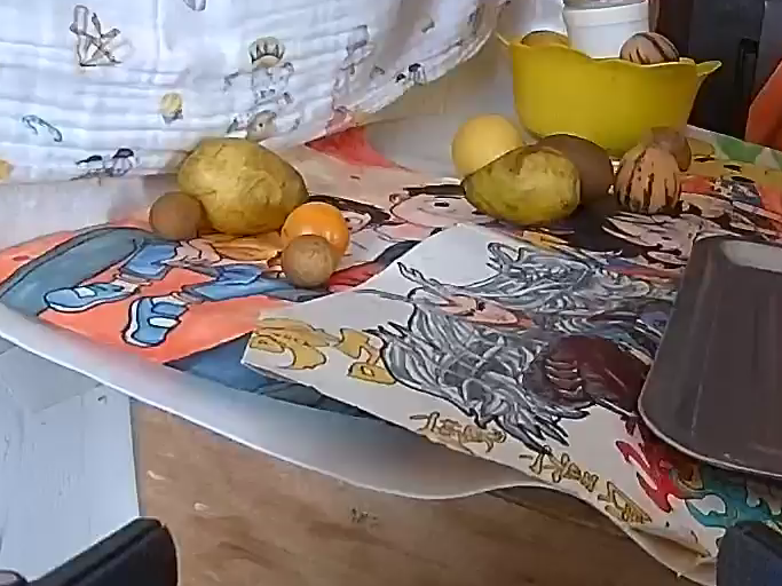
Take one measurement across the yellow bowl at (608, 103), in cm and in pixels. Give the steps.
Real size ≈ 16.6 cm
Edge pixels: (514, 92), (691, 111)
Apparent size = √((691 − 514)² + (111 − 92)²) = 178 px
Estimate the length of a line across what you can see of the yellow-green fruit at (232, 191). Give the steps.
Real size ≈ 5.0 cm
Edge pixels: (207, 218), (271, 151)
Apparent size = √((271 − 207)² + (218 − 151)²) = 93 px
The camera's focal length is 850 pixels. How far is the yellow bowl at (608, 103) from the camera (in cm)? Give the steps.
Depth = focal length × real size / apparent size = 850 × 16.6 / 178 = 79.3 cm
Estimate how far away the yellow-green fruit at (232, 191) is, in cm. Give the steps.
Depth = focal length × real size / apparent size = 850 × 5.0 / 93 = 45.7 cm
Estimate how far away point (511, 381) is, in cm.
31.2
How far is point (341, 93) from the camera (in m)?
0.569
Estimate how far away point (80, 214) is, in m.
0.420
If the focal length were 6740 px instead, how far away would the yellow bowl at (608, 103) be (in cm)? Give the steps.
Depth = focal length × real size / apparent size = 6740 × 16.6 / 178 = 628.6 cm
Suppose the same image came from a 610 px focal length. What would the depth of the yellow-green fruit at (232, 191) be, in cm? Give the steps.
Depth = focal length × real size / apparent size = 610 × 5.0 / 93 = 32.8 cm
